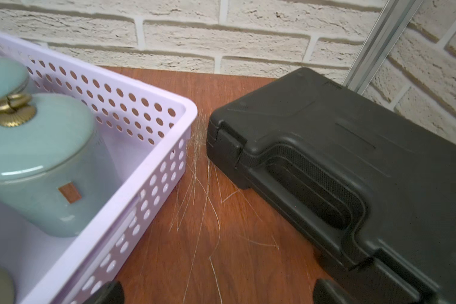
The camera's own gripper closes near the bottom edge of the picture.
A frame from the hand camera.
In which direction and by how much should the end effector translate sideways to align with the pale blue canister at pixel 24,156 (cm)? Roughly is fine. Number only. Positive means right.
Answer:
-12
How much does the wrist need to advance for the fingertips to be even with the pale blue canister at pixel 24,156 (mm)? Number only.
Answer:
50
